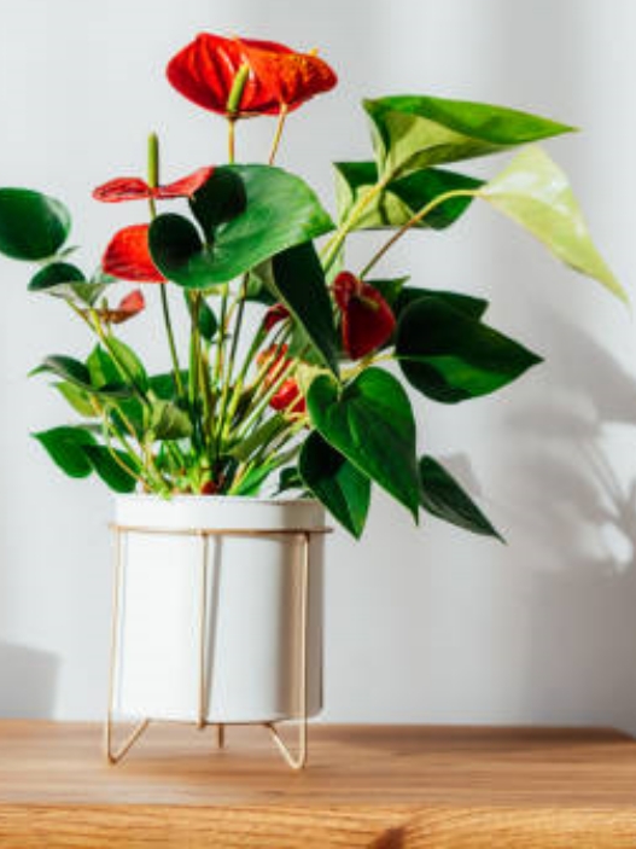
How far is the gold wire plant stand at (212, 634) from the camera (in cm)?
89.7
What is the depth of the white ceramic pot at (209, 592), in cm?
87.7
